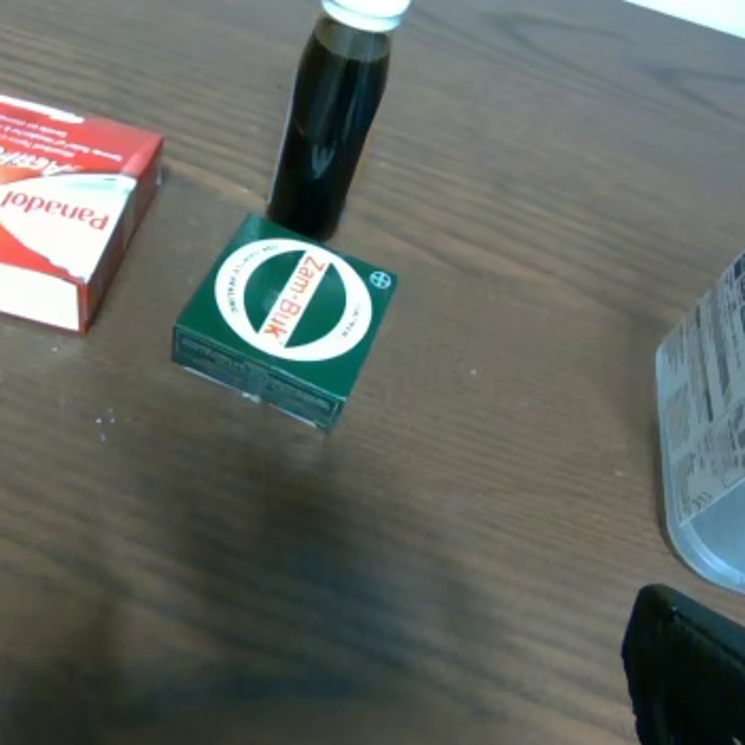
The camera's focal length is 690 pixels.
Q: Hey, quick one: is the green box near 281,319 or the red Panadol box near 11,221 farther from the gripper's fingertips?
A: red Panadol box
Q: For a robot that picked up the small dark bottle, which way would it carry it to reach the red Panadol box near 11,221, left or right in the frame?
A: left
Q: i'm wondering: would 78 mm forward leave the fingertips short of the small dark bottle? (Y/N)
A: Y
